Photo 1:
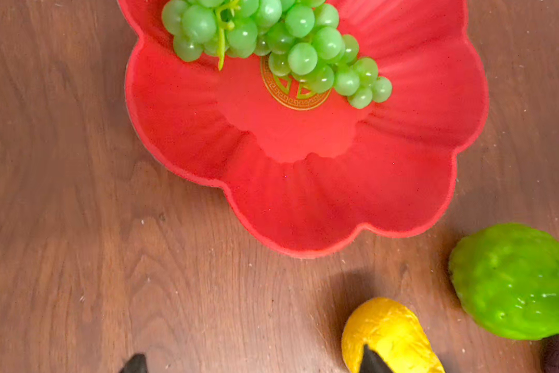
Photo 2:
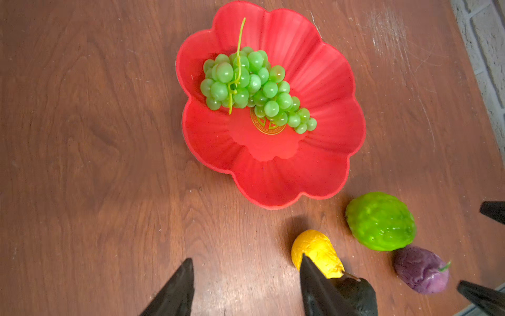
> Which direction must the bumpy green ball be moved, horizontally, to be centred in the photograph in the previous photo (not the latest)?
left
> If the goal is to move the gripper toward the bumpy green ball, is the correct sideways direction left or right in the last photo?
right
